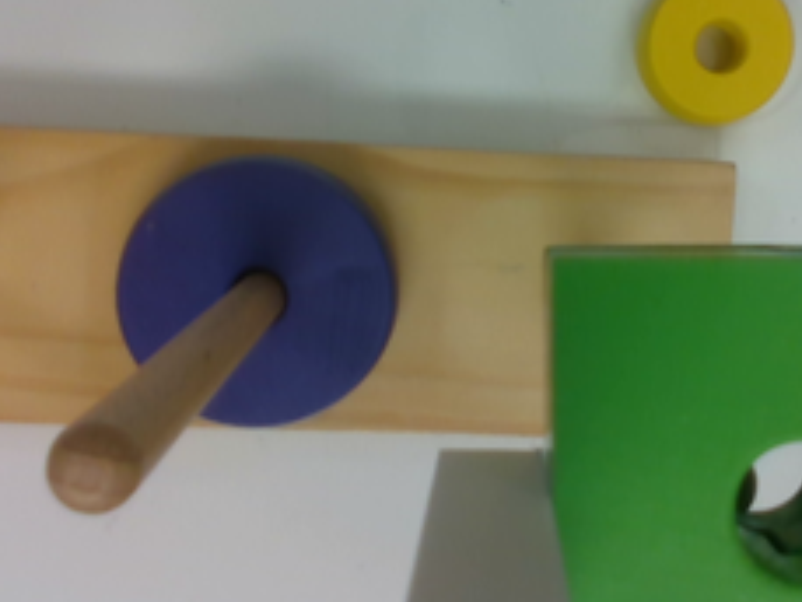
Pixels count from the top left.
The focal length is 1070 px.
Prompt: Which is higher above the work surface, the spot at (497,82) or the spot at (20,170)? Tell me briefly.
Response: Of the spot at (497,82) and the spot at (20,170), the spot at (20,170) is higher.

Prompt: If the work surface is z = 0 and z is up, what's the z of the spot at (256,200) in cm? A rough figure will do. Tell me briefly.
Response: The spot at (256,200) is 4 cm above the work surface.

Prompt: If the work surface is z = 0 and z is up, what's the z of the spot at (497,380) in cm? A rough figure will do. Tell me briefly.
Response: Relative to the work surface, the height of the spot at (497,380) is 2 cm.

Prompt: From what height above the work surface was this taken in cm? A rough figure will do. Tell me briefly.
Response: The camera is 34 cm above the work surface.

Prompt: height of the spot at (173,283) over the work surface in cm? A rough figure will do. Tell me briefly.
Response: The spot at (173,283) is 4 cm above the work surface.

